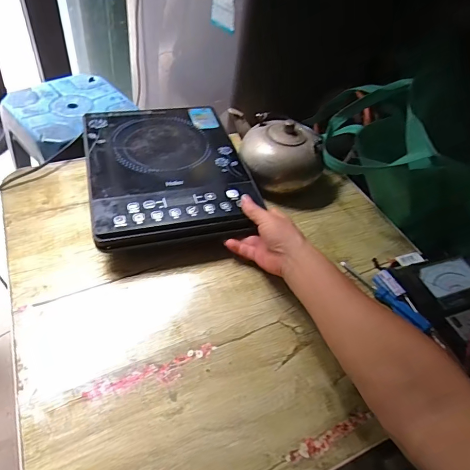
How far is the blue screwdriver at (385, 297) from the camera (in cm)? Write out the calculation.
Edge pixels: (342, 261), (431, 331)
Real size across the line of sight ≈ 18.1 cm
Apparent size = √((431 − 342)² + (331 − 261)²) = 113 px
Focal length ≈ 370 px
Distance = focal length × real size ÷ apparent size = 370 × 18.1 ÷ 113 = 59.3 cm
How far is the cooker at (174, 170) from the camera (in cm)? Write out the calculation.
Edge pixels: (88, 196), (261, 196)
Real size across the line of sight ≈ 31.9 cm
Apparent size = 261 − 88 = 173 px
Distance = focal length × real size ÷ apparent size = 370 × 31.9 ÷ 173 = 68.2 cm
